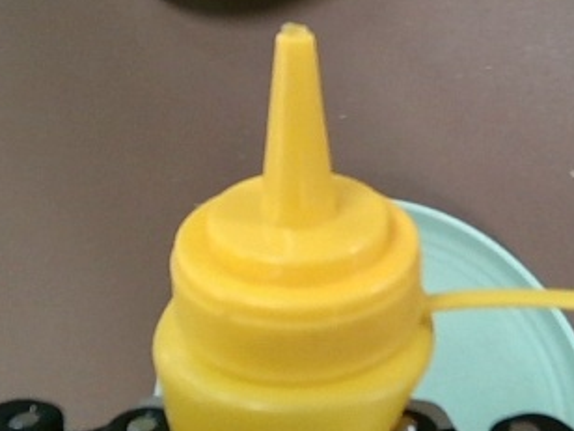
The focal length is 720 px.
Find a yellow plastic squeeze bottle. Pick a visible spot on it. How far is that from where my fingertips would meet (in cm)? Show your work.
Where the fingertips would meet: pixel (315, 372), depth ≈ 16.4 cm
Yellow plastic squeeze bottle: pixel (293, 334), depth ≈ 9.7 cm
Ahead = object depth − fingertip depth = 9.7 − 16.4 = -6.7 cm
Right of the fingertips ≈ 0.2 cm
Down from the fingertips ≈ -2.9 cm
Total distance = √(ahead² + right² + down²) = √((-6.7)² + 0.2² + (-2.9)²) = 7.3 cm
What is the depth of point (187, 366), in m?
0.102
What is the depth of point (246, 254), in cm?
10.0
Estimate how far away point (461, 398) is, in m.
0.301
